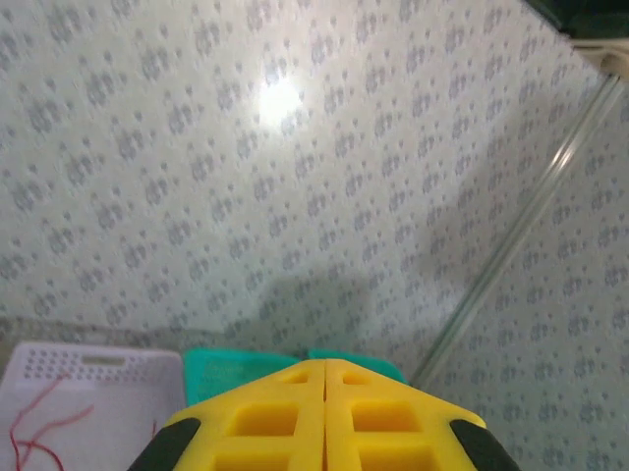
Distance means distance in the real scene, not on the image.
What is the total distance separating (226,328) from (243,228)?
0.784 ft

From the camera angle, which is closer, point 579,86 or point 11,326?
point 11,326

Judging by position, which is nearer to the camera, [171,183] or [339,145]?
[171,183]

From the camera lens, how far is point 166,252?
70.8 cm

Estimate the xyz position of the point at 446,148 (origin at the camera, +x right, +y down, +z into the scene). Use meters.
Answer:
(0.272, -0.187, 0.821)

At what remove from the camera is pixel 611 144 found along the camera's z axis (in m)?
0.855

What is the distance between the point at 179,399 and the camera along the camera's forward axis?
26.61 inches

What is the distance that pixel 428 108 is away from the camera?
76.2 centimetres

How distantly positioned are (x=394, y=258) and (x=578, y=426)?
1.660 feet

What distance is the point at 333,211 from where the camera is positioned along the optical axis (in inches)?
31.25

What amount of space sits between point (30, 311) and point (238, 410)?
781mm

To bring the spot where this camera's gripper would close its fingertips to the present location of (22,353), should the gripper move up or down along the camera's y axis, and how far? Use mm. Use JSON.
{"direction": "down", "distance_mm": 149}

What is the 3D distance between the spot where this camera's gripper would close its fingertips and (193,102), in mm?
608

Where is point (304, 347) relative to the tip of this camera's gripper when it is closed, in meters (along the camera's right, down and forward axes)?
(-0.038, 0.237, 0.845)

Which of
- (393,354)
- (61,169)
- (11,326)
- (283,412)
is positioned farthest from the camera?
(393,354)

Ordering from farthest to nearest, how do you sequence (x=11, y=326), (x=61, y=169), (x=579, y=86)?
(x=579, y=86) > (x=11, y=326) > (x=61, y=169)

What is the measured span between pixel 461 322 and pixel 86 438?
35.07 inches

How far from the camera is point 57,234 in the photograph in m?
0.627

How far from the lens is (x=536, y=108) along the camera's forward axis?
85.6 centimetres

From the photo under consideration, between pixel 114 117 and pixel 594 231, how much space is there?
0.971m

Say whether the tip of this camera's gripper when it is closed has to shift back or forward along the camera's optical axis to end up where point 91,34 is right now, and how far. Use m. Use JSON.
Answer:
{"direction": "forward", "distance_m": 0.434}

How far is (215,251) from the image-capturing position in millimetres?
742

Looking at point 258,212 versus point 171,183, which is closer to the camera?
point 171,183

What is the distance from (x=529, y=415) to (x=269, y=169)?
79.3cm

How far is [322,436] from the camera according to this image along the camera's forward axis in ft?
0.199

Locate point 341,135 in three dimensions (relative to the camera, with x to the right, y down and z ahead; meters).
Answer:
(0.042, -0.188, 0.725)

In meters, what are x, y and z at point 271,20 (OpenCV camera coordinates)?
(-0.074, -0.337, 0.595)
